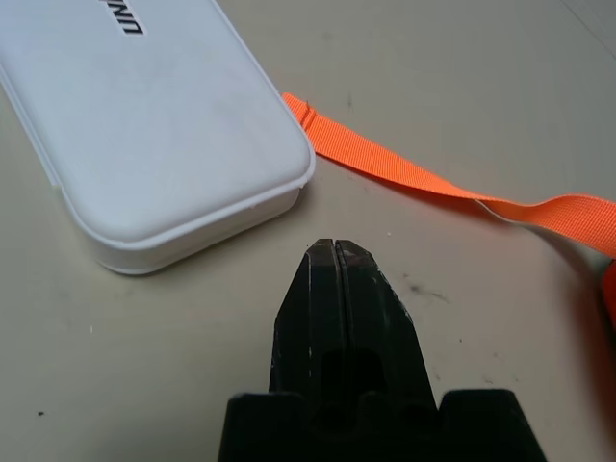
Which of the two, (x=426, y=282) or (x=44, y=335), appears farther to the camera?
(x=426, y=282)

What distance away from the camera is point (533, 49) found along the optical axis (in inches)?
11.48

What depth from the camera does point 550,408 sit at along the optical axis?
0.160 meters

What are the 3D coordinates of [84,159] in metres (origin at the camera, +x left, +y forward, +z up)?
(0.068, 0.118, 0.023)

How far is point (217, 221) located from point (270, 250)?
0.030 m

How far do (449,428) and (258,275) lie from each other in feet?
0.305

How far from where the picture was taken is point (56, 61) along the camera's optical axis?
0.424 ft

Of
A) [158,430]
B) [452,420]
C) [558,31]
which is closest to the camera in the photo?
[452,420]

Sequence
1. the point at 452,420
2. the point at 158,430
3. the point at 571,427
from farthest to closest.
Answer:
the point at 571,427
the point at 158,430
the point at 452,420

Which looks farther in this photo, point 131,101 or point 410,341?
point 131,101

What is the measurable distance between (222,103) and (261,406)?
114mm

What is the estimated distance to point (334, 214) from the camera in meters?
0.167

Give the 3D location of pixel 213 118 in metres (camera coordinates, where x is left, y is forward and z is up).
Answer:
(0.033, 0.138, 0.041)

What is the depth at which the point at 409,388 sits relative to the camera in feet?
0.235

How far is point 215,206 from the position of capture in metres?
0.126

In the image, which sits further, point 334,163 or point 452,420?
point 334,163

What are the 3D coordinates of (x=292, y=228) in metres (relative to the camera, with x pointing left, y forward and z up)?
(0.004, 0.157, 0.001)

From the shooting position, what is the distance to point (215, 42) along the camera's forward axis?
15.5 cm

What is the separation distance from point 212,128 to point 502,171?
16.7 cm

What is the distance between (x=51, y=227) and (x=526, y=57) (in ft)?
1.065

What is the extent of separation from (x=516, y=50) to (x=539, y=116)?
6.6 centimetres

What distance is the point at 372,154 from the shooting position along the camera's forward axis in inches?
7.39

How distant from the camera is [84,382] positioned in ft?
0.368
